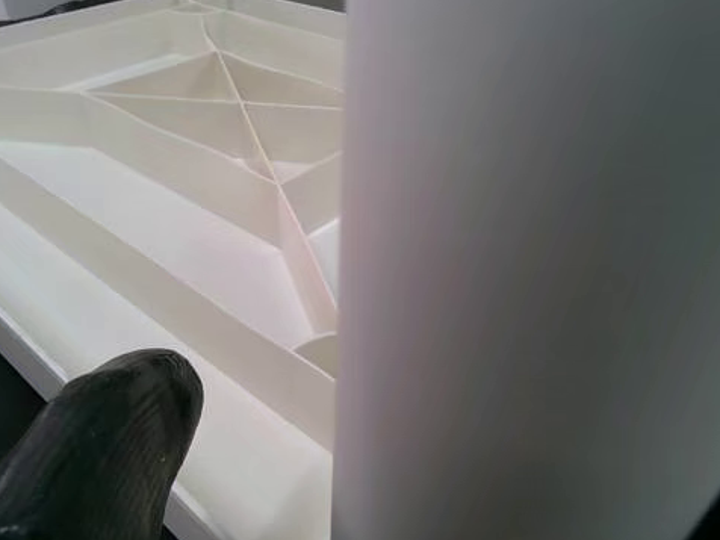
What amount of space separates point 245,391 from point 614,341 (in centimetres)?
11.9

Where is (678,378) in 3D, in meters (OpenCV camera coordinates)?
(0.029, 0.010, 0.057)

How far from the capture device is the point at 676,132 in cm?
4.2

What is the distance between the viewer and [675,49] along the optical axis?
1.52 inches

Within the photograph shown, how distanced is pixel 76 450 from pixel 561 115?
5.5 cm

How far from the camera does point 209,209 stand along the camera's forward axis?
236 mm

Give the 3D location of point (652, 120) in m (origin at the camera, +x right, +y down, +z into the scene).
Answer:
(0.019, -0.010, 0.042)

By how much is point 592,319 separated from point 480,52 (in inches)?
0.90

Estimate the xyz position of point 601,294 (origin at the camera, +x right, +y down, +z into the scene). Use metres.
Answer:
(0.019, 0.002, 0.049)

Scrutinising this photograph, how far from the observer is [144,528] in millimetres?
70

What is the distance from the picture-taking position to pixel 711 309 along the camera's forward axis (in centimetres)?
5.1

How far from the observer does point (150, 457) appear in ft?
0.232

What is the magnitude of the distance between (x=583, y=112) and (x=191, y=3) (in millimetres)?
390

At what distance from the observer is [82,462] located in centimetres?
6.1

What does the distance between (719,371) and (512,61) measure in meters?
0.036

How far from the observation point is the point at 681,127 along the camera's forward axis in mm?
42

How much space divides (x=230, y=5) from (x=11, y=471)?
0.374 meters

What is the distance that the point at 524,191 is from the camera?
0.045 metres
